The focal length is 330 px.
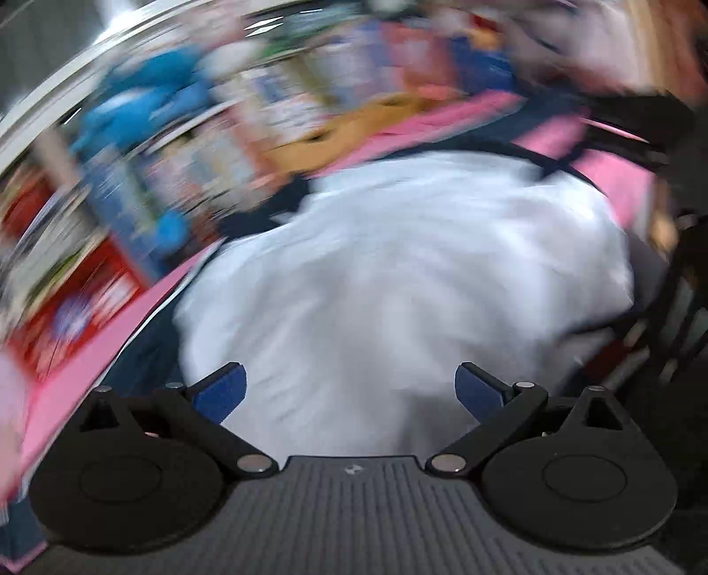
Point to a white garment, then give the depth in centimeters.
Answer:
(398,274), 22.5 centimeters

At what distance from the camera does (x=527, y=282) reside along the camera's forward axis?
200 mm

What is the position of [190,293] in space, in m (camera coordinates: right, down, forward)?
(-0.185, 0.007, 0.342)

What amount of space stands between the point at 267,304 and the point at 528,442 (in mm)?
243

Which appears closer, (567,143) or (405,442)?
(405,442)

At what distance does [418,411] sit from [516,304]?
0.09 m

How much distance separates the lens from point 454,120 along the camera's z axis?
640 millimetres

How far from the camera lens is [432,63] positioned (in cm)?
68.3

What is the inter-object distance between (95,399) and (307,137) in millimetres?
712

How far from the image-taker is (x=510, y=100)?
0.57m

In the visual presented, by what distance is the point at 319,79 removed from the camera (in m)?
0.71

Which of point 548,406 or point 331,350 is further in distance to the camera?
point 331,350

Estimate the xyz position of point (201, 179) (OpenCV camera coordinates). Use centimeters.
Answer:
(-32.1, -22.7, 62.0)

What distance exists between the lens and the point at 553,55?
1.472 feet

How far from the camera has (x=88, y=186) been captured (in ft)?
1.48

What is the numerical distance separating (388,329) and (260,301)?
0.467 feet

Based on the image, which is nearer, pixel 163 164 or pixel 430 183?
pixel 430 183

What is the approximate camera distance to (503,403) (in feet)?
0.31
